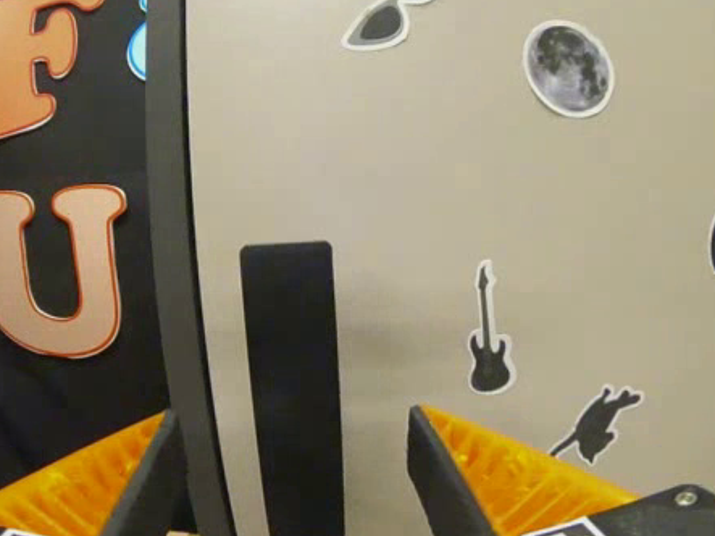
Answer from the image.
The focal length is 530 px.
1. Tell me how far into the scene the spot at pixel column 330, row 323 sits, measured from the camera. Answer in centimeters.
20.3 centimeters.
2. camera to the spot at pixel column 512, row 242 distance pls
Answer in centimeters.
20.6 centimeters.
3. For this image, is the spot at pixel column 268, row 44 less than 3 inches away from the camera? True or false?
False.
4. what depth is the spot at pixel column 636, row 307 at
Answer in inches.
8.5 inches.
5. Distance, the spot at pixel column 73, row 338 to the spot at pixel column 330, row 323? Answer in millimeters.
690 millimeters.
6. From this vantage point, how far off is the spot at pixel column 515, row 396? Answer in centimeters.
21.6 centimeters.
